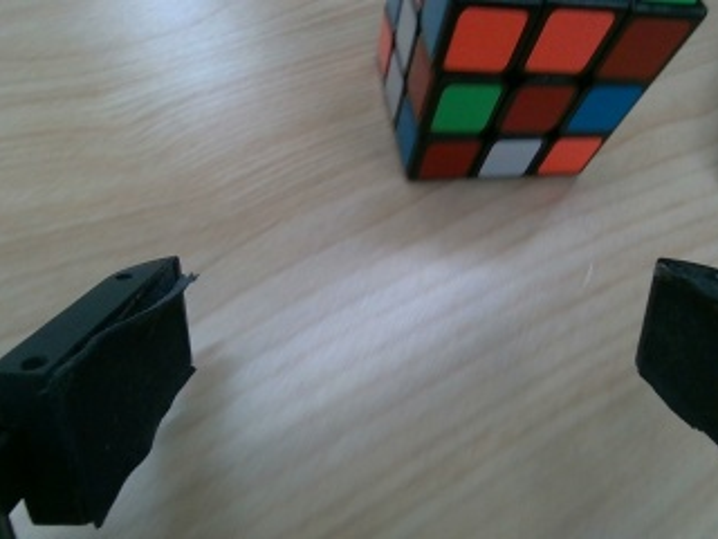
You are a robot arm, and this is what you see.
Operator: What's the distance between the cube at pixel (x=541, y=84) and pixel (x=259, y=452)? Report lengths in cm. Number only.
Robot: 10.8
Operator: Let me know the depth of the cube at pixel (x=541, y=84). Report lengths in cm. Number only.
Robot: 11.8
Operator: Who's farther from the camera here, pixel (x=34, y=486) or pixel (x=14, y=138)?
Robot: pixel (x=14, y=138)
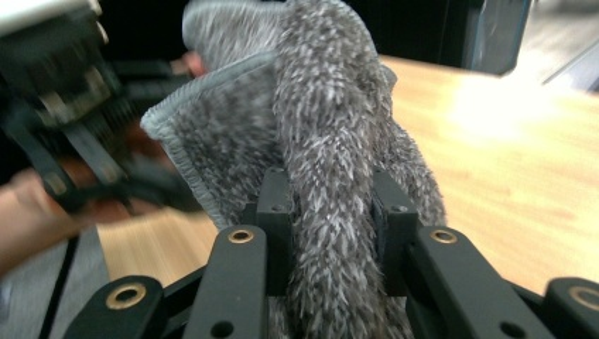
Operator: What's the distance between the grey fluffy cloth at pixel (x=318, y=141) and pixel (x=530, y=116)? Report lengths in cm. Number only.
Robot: 42.6
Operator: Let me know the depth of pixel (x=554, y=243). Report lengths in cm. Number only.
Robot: 24.8
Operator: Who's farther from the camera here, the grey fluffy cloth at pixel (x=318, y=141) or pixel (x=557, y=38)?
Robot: pixel (x=557, y=38)
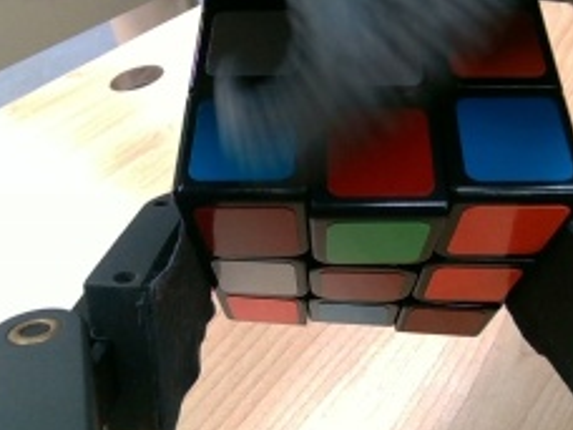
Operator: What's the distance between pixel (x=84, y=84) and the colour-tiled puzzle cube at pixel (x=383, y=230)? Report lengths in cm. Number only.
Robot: 47.3
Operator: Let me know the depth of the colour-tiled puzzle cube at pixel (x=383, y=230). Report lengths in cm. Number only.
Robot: 8.3
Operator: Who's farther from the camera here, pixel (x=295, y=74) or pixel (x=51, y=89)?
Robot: pixel (x=51, y=89)
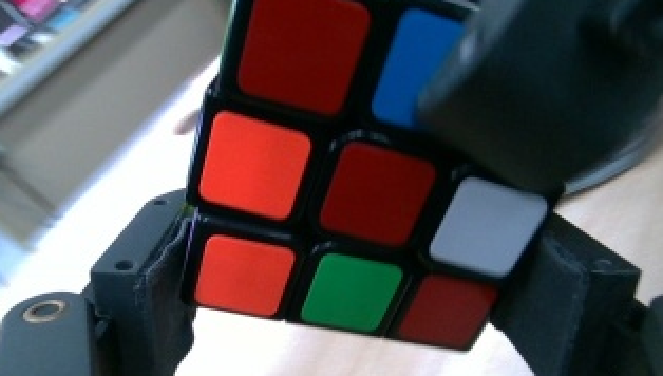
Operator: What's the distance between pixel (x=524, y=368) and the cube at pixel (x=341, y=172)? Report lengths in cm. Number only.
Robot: 11.5
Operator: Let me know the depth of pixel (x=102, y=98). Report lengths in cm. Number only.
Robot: 151.7
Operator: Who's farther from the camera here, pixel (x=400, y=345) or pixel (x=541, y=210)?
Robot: pixel (x=400, y=345)
